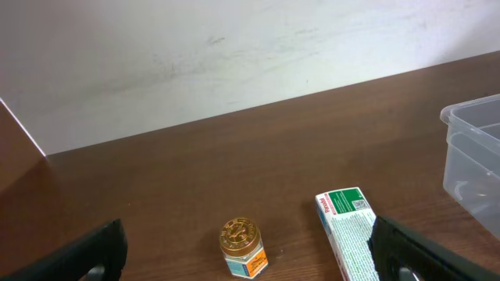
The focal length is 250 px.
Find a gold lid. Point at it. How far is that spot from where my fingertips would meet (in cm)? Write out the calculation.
Where the fingertips would meet: pixel (248, 231), depth ≈ 9.5 cm
Gold lid: pixel (240, 233), depth ≈ 24.1 cm
Forward = object depth − fingertip depth = 24.1 − 9.5 = 14.6 cm
Right of the fingertips ≈ -0.9 cm
Down from the fingertips ≈ 5.4 cm
Distance = √(forward² + right² + down²) = √(14.6² + (-0.9)² + 5.4²) = 15.6 cm
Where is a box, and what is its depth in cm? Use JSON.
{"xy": [348, 217], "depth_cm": 25.9}
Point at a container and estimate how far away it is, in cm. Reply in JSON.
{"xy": [471, 117], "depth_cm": 25.8}
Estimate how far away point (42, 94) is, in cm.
59.6
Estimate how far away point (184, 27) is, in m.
0.541
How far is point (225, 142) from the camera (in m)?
0.513
